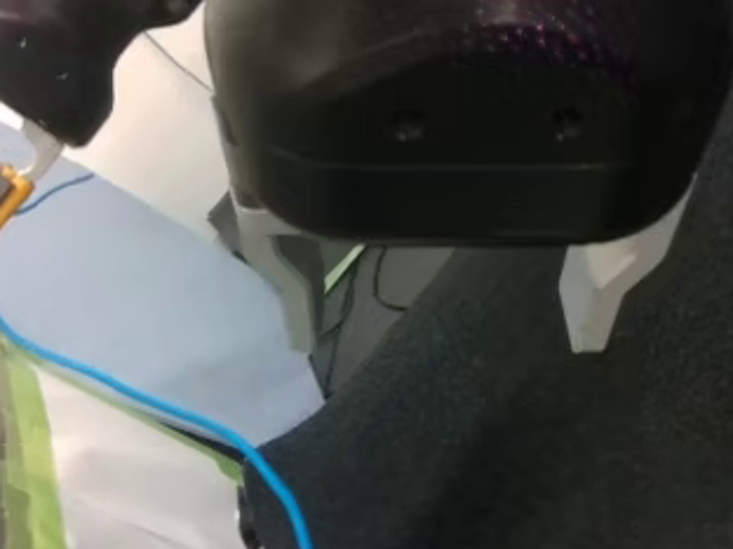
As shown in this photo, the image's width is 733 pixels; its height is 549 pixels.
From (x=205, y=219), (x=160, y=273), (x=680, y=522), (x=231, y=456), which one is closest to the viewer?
(x=680, y=522)

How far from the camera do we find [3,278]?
783mm

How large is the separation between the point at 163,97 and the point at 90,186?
0.241 m

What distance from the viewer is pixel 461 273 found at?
2.785 ft

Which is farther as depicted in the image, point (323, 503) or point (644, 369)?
point (323, 503)

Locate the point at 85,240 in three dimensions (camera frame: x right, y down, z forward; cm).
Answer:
(-37.8, -4.5, 98.3)

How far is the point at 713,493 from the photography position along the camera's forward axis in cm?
58.0

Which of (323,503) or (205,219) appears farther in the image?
(205,219)

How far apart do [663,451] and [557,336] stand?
15.2 cm

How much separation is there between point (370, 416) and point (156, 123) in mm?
735

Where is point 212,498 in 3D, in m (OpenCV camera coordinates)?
(-0.158, 0.232, 0.738)

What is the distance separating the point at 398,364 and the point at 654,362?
28.7 centimetres

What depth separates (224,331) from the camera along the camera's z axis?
106.3cm

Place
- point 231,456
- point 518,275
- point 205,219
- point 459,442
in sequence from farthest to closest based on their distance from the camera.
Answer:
1. point 205,219
2. point 231,456
3. point 518,275
4. point 459,442

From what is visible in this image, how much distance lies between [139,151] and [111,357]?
55.1 cm

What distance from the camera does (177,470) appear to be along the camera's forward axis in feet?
2.347

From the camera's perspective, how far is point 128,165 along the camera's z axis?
1256 millimetres

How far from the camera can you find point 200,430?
0.832 m

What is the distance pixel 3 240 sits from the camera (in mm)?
843

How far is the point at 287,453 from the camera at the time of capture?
843mm

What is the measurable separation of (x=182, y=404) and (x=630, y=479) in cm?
50.4

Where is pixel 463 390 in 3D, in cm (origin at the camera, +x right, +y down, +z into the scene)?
(10.3, 12.2, 74.3)

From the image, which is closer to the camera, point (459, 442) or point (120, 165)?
point (459, 442)
